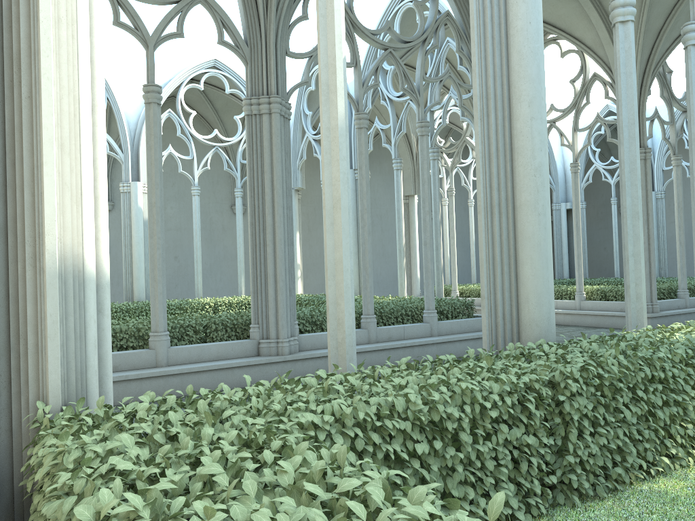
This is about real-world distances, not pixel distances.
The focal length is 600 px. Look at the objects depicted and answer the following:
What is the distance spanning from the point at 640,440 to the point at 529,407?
52.8 inches

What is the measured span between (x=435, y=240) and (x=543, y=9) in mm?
6181

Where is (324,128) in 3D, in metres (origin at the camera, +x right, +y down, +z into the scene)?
(-0.15, -0.88, 4.00)

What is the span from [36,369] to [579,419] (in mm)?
2966

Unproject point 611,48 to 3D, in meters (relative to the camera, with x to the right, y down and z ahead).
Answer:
(5.90, -4.74, 13.46)

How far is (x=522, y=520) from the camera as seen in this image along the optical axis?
3185 mm

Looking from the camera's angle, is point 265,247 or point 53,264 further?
point 265,247

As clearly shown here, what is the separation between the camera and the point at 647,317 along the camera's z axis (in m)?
13.2

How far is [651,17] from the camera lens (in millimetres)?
12851

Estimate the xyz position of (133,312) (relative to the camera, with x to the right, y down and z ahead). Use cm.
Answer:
(-527, 128, 1483)

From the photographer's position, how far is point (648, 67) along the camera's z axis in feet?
44.1

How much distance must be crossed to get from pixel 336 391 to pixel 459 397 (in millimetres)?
672

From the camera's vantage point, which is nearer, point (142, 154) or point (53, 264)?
point (53, 264)

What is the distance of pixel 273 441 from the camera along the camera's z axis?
6.87 ft

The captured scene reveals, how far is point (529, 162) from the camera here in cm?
463

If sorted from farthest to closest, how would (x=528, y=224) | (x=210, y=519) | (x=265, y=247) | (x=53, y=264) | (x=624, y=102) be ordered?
(x=265, y=247) > (x=624, y=102) > (x=528, y=224) > (x=53, y=264) > (x=210, y=519)

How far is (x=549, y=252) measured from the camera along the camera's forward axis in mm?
4643

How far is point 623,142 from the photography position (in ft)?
18.9

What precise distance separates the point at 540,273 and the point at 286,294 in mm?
4723

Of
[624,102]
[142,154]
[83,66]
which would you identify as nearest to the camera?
[83,66]

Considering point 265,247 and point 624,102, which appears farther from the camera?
point 265,247

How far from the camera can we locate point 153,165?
790 cm

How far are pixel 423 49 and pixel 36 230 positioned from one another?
8943 mm
